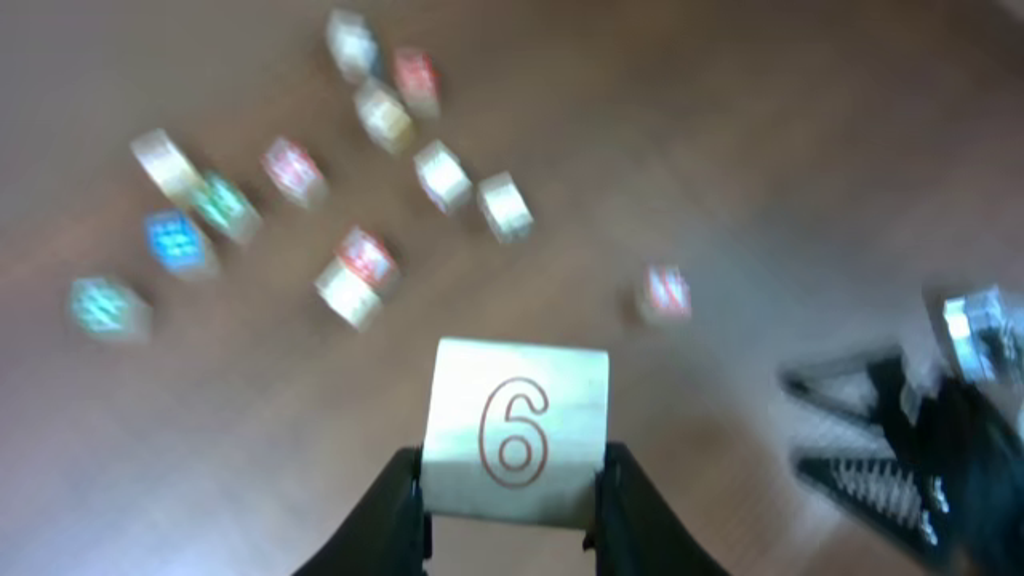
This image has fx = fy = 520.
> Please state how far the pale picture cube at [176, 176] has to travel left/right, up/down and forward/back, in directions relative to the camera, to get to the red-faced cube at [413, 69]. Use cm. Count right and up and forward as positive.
+18.7, +10.7, +4.6
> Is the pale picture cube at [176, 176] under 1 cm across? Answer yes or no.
No
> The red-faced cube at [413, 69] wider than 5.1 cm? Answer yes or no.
No
